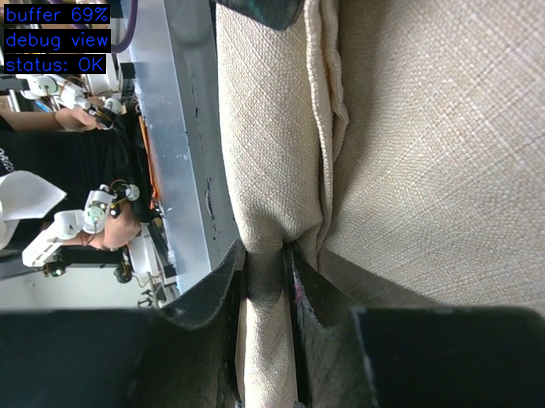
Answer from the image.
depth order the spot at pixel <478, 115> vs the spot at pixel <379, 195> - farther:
the spot at pixel <379, 195>
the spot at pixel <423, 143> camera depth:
85 mm
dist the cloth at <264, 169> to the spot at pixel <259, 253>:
34 mm
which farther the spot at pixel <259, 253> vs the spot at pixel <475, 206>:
the spot at pixel <259, 253>
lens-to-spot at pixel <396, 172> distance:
95 mm
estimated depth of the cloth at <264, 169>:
112 mm
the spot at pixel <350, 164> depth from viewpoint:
114 mm
